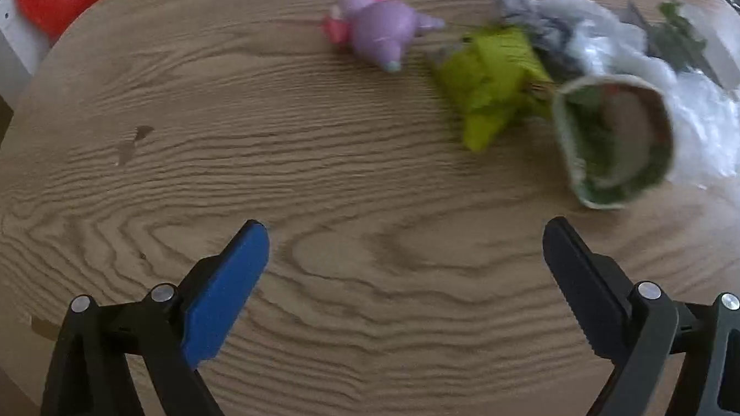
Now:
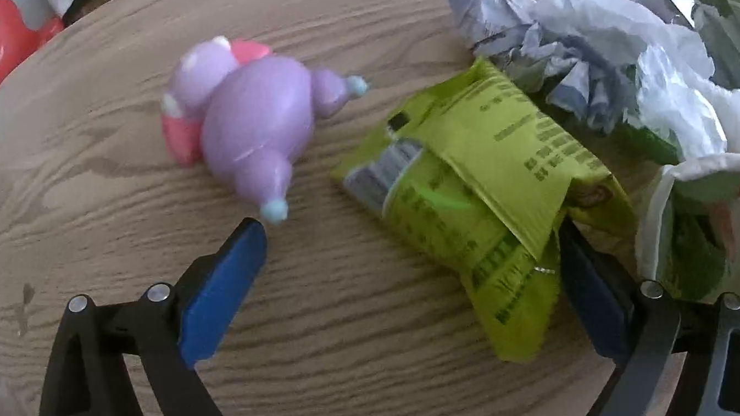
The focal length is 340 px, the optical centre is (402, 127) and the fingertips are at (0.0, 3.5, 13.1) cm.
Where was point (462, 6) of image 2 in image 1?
out of view
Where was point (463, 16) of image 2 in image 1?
[498, 3]
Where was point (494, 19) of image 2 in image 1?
[514, 6]
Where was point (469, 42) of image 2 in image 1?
[500, 17]
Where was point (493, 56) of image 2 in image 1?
[512, 24]
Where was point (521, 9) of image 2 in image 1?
[531, 3]
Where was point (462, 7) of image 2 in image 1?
out of view
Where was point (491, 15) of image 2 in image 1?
[513, 3]
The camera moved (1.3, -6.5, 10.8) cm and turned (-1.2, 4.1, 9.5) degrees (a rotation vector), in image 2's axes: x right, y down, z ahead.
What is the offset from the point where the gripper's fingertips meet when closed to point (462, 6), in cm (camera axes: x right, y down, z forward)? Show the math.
In image 1: out of view, so can't triangulate
Estimated depth ≈ 14.9 cm
Right of the camera ≈ 2.8 cm
Down from the camera ≈ -5.6 cm
From the fingertips = (right, down, depth) − fingertips = (2.8, -5.6, 14.9) − (0.0, 3.5, 13.1) = (2.8, -9.1, 1.8) cm
Between the fingers? no
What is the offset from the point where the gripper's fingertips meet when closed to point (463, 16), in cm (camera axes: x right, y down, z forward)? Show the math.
In image 1: (498, 3)
Lens distortion: too large to triangulate
Estimated depth ≈ 14.9 cm
Right of the camera ≈ 2.8 cm
Down from the camera ≈ -5.1 cm
From the fingertips = (right, down, depth) − fingertips = (2.8, -5.1, 14.9) − (0.0, 3.5, 13.1) = (2.8, -8.6, 1.8) cm
Between the fingers? no
